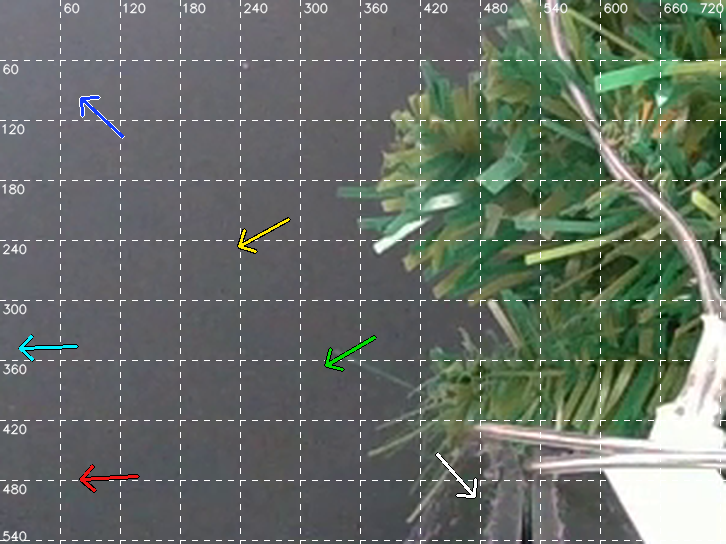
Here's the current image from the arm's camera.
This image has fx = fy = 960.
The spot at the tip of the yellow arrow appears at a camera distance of 15.5 inches.
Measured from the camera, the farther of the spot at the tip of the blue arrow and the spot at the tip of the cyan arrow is the spot at the tip of the blue arrow.
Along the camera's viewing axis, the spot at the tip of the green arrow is 14.1 inches out.
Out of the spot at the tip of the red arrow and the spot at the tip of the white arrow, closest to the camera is the spot at the tip of the white arrow.
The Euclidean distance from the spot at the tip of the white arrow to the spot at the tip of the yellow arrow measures 12.7 inches.
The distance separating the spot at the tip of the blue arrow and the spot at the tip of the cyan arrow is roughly 4.9 inches.
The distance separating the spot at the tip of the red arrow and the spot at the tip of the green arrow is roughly 3.6 inches.
